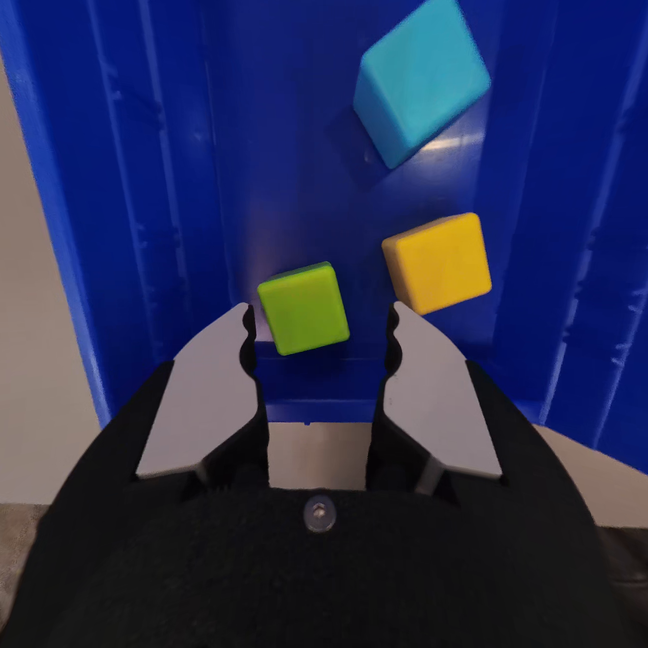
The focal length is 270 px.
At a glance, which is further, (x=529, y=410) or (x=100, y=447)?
(x=529, y=410)

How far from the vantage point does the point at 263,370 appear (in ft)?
0.597

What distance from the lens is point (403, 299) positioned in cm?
16.2

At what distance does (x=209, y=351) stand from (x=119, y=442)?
0.035 meters

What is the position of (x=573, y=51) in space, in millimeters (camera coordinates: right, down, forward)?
(122, -133, 133)

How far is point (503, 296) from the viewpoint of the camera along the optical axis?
0.591 feet

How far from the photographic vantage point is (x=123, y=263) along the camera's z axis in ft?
0.313

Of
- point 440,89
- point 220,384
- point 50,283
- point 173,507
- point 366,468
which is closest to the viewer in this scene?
point 173,507

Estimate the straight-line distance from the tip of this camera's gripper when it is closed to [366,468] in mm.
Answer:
161

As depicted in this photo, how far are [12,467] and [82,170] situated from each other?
0.293 meters

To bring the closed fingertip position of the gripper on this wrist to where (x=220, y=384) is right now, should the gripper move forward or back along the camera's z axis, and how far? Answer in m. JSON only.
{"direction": "back", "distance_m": 0.063}

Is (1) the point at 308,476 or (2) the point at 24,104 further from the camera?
(1) the point at 308,476

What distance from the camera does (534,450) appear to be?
0.207ft

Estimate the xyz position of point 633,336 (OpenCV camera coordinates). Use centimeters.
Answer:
(12.7, 0.5, 11.2)

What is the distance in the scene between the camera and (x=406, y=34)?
10.9cm

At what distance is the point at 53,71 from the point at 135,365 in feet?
0.287

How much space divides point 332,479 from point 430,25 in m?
0.284

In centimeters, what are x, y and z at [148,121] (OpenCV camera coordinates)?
(-6.8, -7.8, 10.5)

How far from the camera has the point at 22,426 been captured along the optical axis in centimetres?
21.7

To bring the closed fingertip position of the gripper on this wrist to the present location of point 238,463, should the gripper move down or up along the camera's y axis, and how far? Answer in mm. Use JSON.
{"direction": "down", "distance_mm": 44}

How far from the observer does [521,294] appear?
0.545 feet

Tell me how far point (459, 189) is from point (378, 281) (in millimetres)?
72

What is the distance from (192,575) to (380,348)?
0.548 feet

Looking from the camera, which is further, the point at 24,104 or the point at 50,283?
the point at 50,283

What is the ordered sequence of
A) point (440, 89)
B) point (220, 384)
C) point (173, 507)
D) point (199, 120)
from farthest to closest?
point (199, 120)
point (440, 89)
point (220, 384)
point (173, 507)

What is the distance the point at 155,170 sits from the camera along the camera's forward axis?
0.109m

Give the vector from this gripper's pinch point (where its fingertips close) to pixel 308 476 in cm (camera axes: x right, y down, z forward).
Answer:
(-1.2, 13.9, 8.8)
